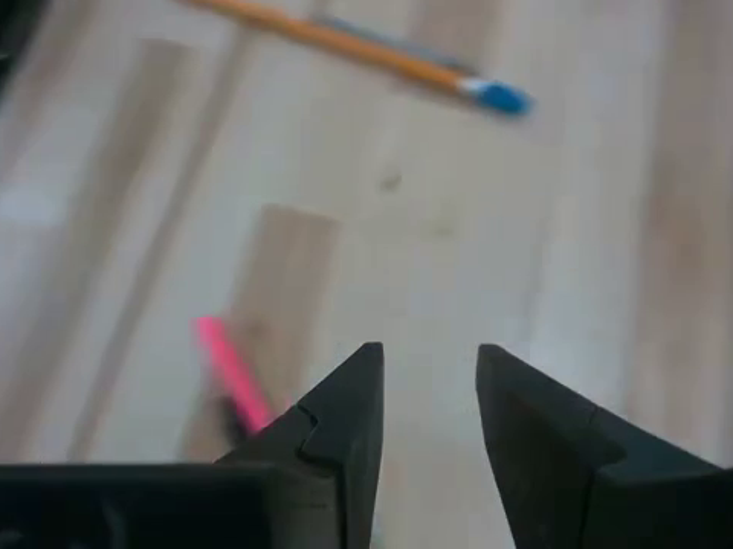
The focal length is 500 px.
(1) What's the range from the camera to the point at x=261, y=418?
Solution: 207 mm.
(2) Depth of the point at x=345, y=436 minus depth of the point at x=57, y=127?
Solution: -180 mm.
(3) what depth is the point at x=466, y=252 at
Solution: 228 mm.
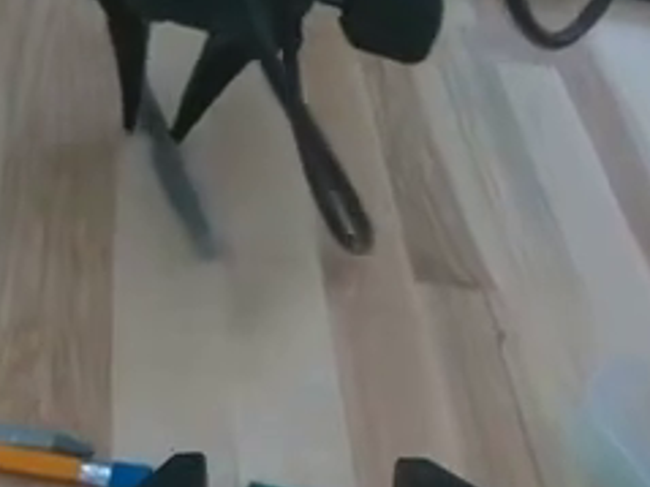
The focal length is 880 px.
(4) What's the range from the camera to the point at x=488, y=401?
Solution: 358 mm.
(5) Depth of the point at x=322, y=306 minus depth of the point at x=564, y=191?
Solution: -111 mm.
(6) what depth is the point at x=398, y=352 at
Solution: 358 mm.
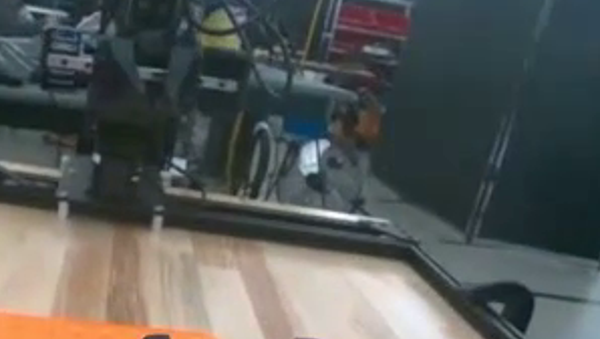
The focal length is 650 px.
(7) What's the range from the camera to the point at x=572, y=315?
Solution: 3451 mm.
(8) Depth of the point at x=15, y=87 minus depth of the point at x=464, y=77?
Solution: -3499 mm.
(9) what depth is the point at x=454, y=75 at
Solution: 4622 mm.
